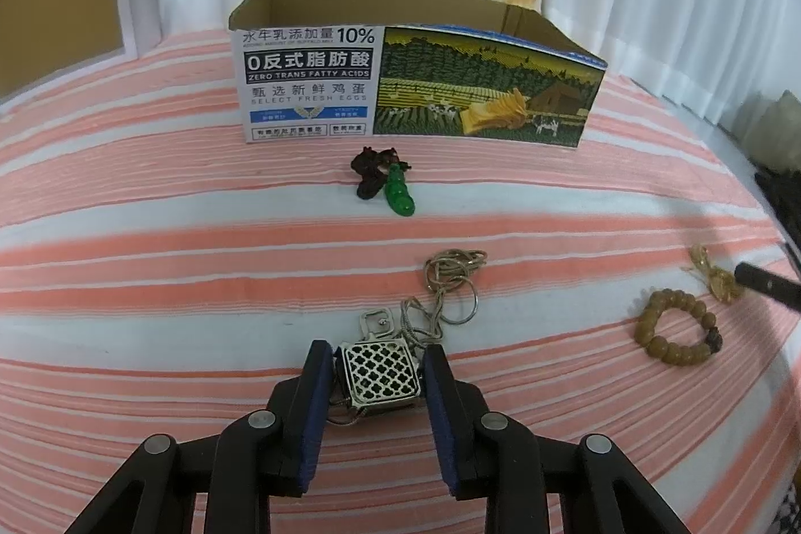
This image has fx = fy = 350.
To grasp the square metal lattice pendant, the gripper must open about 0.9 inches.
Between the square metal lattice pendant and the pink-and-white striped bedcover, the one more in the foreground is the square metal lattice pendant.
